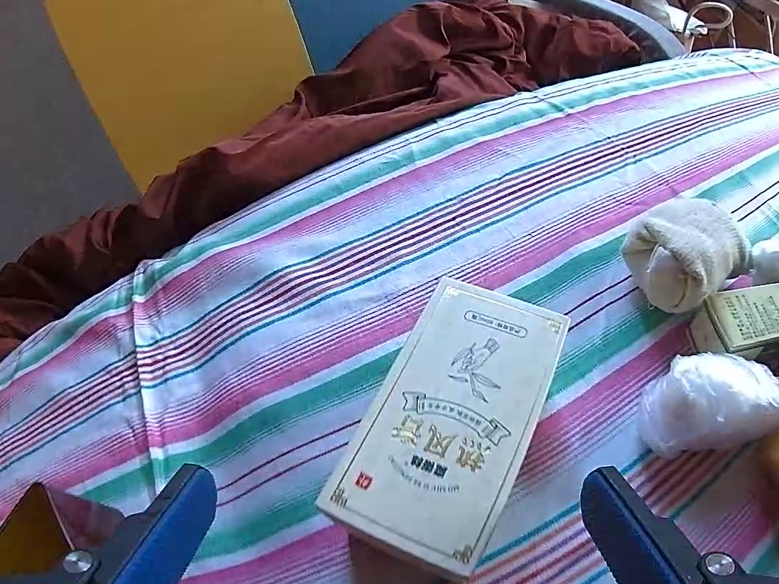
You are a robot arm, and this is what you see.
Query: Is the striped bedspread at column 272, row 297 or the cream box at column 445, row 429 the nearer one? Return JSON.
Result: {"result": "cream box"}
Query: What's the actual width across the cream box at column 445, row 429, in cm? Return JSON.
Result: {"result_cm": 5.1}
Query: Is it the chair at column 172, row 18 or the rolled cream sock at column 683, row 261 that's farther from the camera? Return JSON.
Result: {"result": "chair"}
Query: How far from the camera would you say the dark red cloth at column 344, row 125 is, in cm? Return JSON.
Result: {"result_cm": 30.7}
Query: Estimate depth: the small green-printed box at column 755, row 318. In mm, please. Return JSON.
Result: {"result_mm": 156}
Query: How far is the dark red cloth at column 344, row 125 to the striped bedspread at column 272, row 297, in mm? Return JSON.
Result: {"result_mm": 159}
